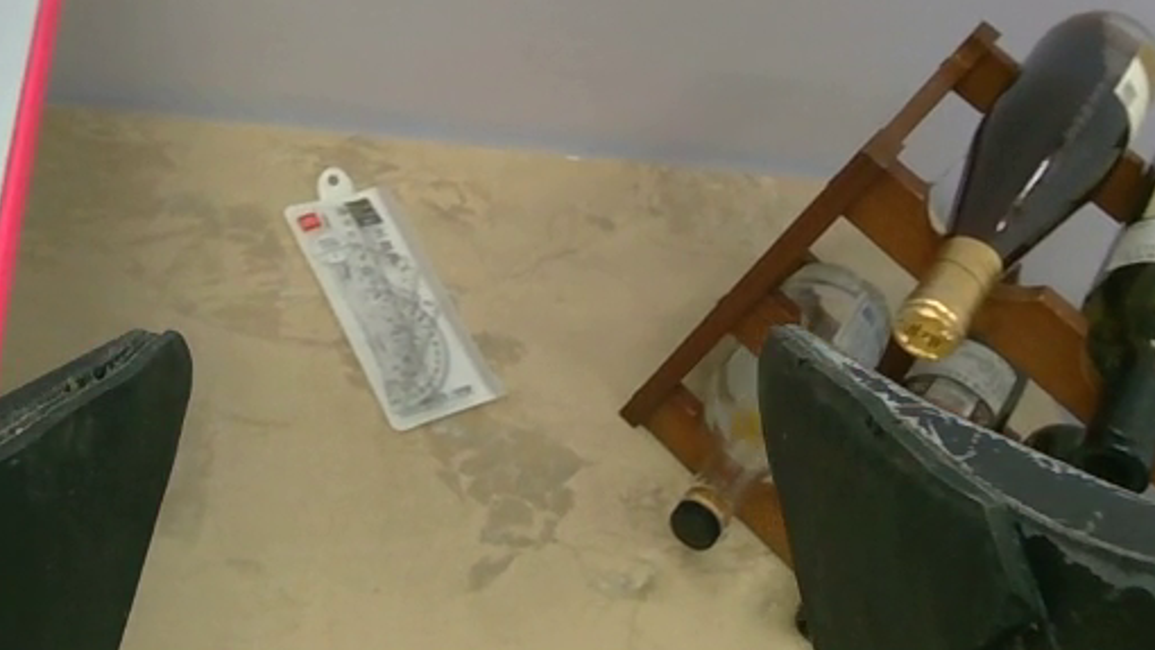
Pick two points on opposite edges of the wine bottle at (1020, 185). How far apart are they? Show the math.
Physical span ≈ 5.8 cm
Edge pixels: (970, 148), (1065, 218)
Span in the image = √((1065 − 970)² + (218 − 148)²) = 118 px
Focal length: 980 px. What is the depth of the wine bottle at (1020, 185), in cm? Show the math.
Distance from the camera = focal length × physical span / span in the image = 980 × 5.8 / 118 = 48.2 cm
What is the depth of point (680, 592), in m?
0.578
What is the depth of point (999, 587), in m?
0.074
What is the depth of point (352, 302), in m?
0.619
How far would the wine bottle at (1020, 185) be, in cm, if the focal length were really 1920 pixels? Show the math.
Distance from the camera = focal length × physical span / span in the image = 1920 × 5.8 / 118 = 94.4 cm
